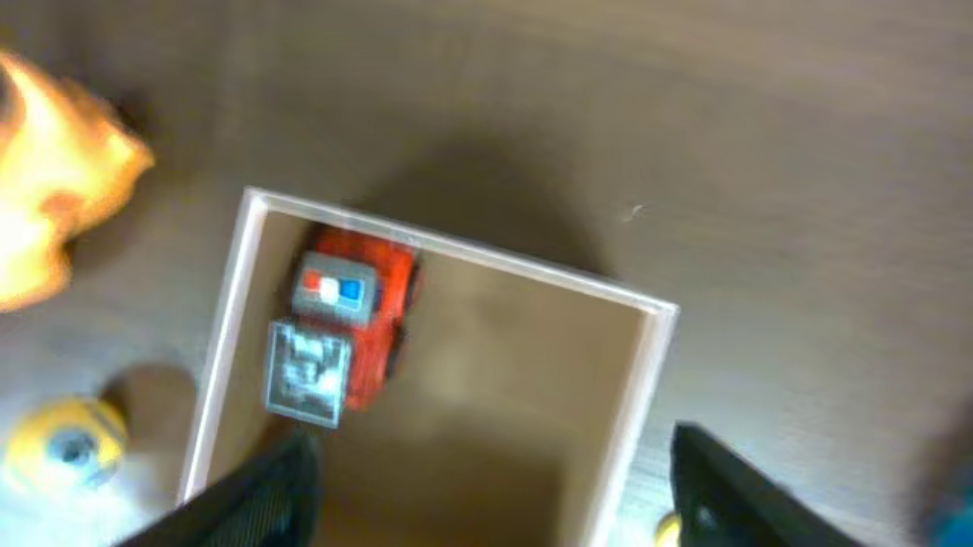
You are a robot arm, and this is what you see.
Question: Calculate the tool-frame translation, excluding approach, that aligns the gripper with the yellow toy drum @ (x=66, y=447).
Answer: The gripper should go 24.7 cm left and 14.4 cm down.

